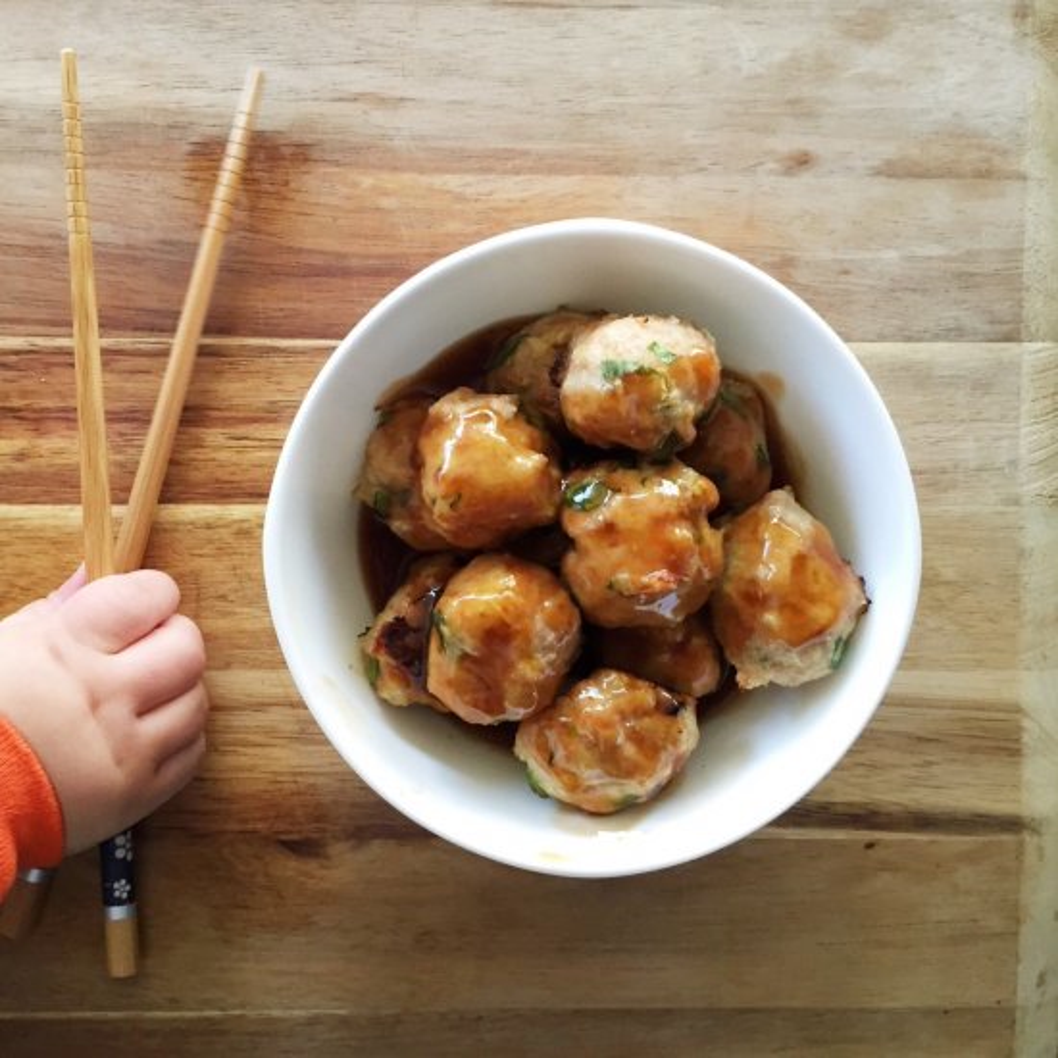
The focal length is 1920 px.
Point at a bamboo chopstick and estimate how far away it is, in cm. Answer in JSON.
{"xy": [93, 487], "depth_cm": 49.8}
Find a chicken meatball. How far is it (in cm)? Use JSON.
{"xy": [783, 595], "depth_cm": 44.1}
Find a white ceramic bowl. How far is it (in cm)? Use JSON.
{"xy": [743, 728], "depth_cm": 47.1}
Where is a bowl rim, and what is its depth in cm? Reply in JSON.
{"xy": [424, 279], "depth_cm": 44.6}
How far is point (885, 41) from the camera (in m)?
0.52
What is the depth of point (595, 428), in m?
0.43
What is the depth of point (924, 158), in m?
0.52
